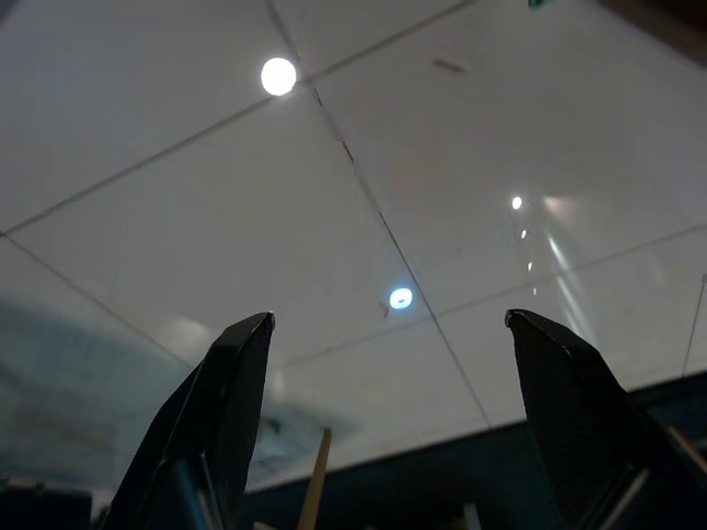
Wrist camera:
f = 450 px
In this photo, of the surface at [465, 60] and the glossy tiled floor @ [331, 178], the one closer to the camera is the surface at [465, 60].
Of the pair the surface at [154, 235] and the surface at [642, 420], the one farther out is the surface at [154, 235].
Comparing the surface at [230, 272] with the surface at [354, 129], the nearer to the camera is the surface at [354, 129].
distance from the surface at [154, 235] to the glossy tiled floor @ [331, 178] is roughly 13.2 in
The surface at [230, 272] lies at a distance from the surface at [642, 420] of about 32.5 in.
